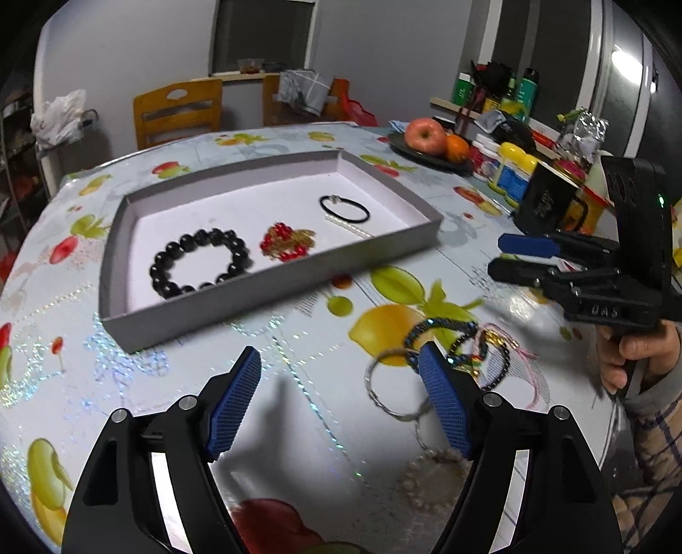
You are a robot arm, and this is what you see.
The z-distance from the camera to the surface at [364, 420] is 13.3 cm.
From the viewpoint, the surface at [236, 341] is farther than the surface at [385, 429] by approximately 2.7 cm.
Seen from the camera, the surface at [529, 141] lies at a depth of 46.8 cm.
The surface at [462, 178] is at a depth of 46.9 cm.
